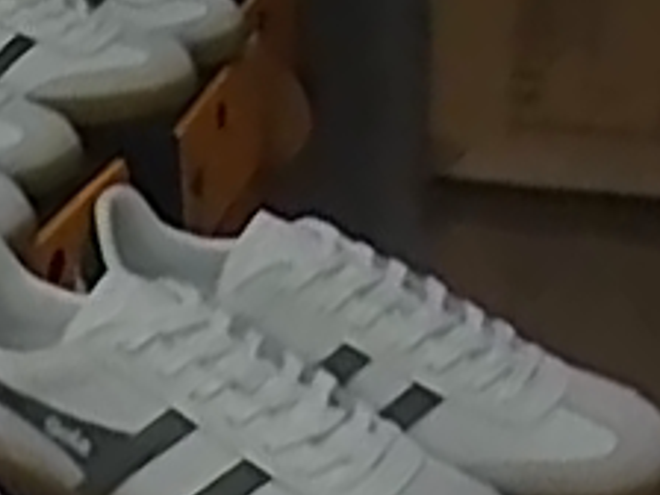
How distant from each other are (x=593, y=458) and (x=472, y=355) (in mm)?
67

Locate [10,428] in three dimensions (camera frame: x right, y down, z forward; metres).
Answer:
(-0.139, 0.079, 0.721)

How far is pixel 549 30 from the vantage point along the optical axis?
52.25 inches

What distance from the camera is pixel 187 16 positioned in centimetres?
122.5

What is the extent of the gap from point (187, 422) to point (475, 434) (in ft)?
0.421

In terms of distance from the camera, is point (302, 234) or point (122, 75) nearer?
point (302, 234)

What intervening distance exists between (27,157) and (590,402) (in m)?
0.429

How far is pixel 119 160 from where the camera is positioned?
3.546ft

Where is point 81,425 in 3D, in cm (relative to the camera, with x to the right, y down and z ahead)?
(-10.6, 7.6, 70.4)

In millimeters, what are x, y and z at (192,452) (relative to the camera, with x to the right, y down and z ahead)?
(-56, 84, 686)

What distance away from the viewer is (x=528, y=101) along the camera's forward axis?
1387 mm

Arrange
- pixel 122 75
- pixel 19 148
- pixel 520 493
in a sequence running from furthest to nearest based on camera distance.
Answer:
pixel 122 75, pixel 19 148, pixel 520 493

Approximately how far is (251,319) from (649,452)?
18.1 centimetres

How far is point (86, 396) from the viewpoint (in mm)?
695

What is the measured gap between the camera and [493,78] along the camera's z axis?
4.545 feet

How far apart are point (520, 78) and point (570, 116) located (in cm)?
5.2

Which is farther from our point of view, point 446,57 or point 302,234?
point 446,57

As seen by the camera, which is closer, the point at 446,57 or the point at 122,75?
the point at 122,75

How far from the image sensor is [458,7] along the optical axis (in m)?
1.376

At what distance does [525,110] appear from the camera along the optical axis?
139.3cm

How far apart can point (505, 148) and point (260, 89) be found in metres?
0.261

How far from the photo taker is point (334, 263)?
2.510 ft

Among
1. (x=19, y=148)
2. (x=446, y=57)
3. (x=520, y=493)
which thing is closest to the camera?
(x=520, y=493)
